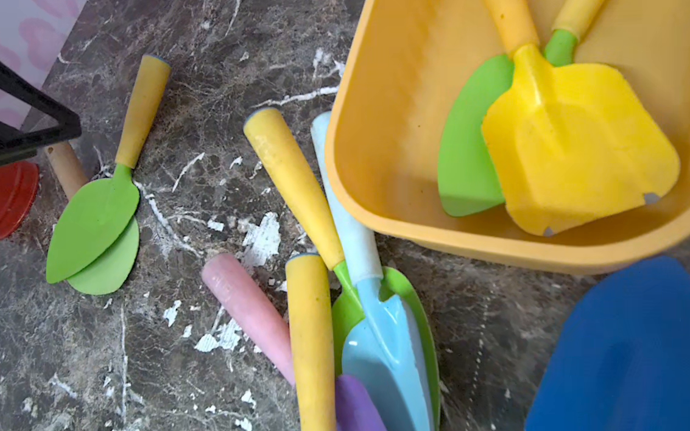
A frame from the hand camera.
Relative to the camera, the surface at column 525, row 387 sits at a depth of 7.4 inches.
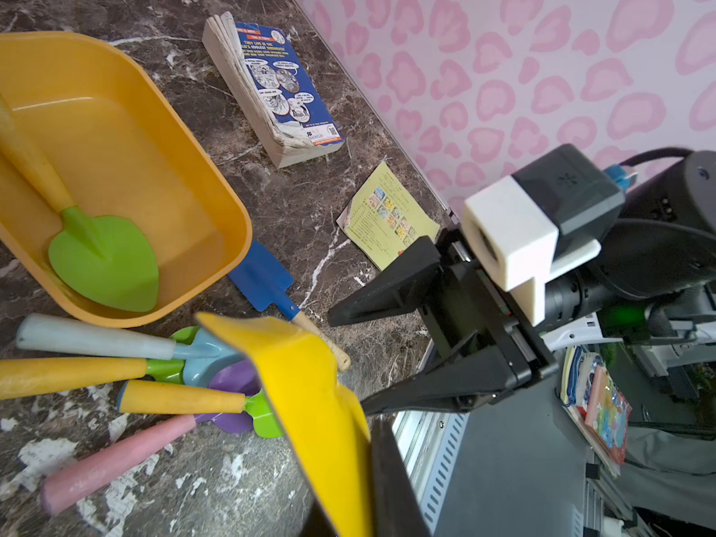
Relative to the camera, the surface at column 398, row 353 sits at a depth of 18.4 inches.
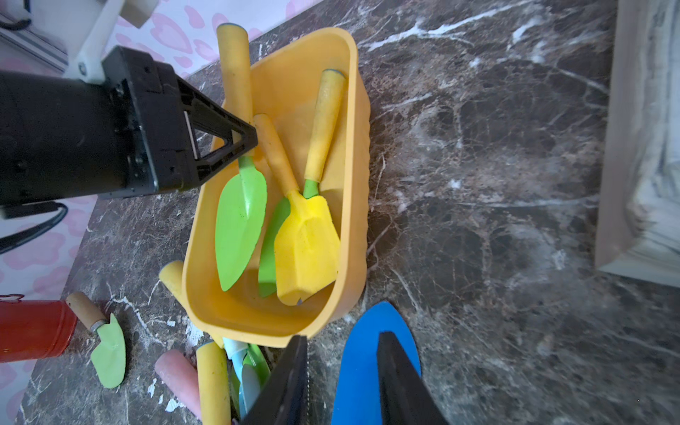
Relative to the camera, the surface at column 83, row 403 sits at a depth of 13.8 inches.
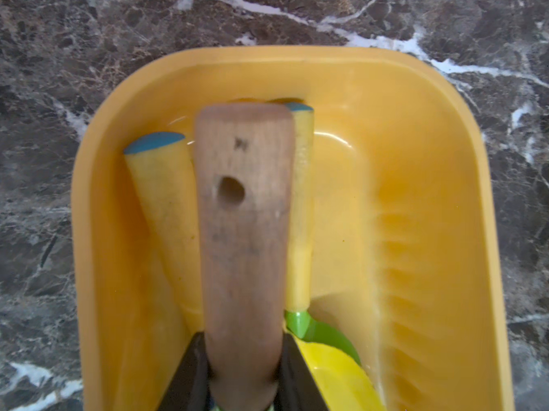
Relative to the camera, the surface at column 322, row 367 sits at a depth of 6.0 inches.
